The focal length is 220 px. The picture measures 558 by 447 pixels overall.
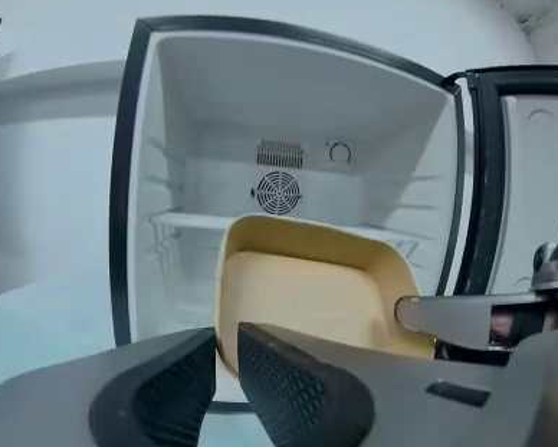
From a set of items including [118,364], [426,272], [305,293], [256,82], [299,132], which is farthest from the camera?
[299,132]

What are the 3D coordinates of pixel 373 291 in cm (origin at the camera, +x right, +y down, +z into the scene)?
(8.8, 6.2, 19.6)

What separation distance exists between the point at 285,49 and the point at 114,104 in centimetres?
79.9

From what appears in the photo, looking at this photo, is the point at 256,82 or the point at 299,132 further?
the point at 299,132

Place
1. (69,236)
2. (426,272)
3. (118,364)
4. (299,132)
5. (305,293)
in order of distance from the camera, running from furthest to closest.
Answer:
(69,236), (299,132), (426,272), (305,293), (118,364)

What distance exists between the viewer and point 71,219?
24.46 inches

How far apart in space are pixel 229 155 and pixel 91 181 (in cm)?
66.8

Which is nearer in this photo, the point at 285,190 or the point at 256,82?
the point at 256,82

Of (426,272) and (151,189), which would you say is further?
(426,272)

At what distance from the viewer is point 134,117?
161 millimetres

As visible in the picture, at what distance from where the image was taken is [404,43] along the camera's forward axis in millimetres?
661

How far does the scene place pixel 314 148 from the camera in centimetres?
41.5

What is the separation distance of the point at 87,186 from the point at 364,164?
925 millimetres

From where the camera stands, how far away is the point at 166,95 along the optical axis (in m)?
0.204

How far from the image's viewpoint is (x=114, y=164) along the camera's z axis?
16.2 centimetres

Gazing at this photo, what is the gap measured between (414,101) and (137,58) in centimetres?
33.9

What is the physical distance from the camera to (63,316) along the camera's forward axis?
1.630ft

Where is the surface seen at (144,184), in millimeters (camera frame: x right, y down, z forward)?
(-133, -39, 188)

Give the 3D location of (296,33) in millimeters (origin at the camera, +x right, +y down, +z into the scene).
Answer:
(27, -194, 184)

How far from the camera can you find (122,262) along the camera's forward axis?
17.6 cm

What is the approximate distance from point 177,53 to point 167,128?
0.089 metres

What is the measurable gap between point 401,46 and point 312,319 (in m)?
0.996

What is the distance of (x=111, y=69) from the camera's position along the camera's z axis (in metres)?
0.525
